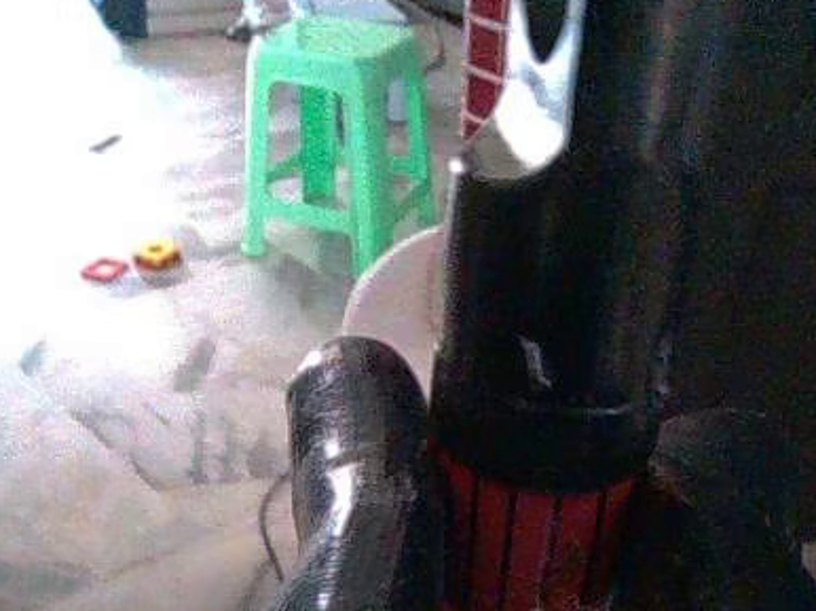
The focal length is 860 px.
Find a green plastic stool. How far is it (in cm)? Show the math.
Location: (345, 64)
Edges: (340, 231), (346, 19)
Size in pixels = √((346 - 340)² + (231 - 19)²) = 212 px
Physical size ≈ 39.1 cm
Distance = focal length × physical size / size in pixels = 860 × 39.1 / 212 = 158.6 cm
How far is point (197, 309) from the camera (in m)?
1.561
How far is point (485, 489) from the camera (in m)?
0.082
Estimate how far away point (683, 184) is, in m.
0.068
